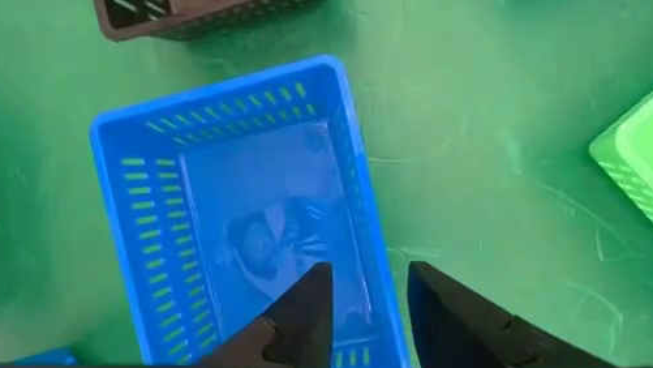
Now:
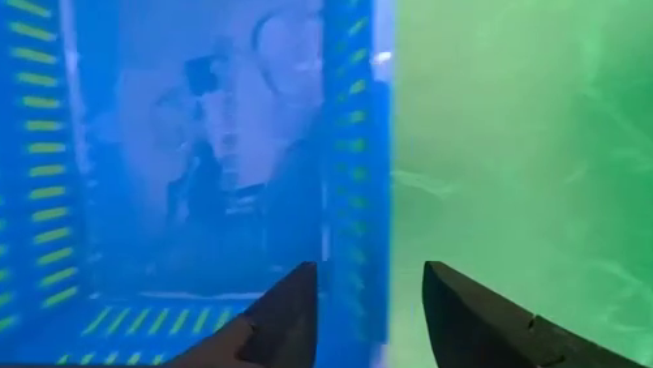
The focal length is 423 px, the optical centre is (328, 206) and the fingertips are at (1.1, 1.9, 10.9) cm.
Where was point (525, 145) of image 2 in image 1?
[485, 215]
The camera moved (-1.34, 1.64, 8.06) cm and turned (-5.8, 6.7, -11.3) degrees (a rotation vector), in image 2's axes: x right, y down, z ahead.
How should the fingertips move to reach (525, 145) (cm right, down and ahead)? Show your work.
In image 1: (485, 215)
Lens distortion: small
Without the rotation = (485, 215) rotated by (5.8, -6.7, 11.3) degrees = (431, 198)
Disparity in x = 431 - 525 = -94 px
Pixels from centre = 431 - 328 = 103 px
Depth = (focal length * move right - pixels from centre * move ahead) / disparity = (423 * (-1.34) - 103 * 8.06) / (-94) = (-566.82 - 830.18) / (-94) = -1397 / (-94) = 14.9 cm
Right of the camera = (x - centre x) * depth / focal length = (525 - 328) * 14.9 / 423 = 6.9 cm
Down from the camera = (y - centre y) * depth / focal length = (145 - 206) * 14.9 / 423 = -2.1 cm
From the fingertips = (right, down, depth) - fingertips = (6.9, -2.1, 14.9) - (1.1, 1.9, 10.9) = (5.8, -4.0, 4.0) cm
Would closing now pinch that exact spot? no
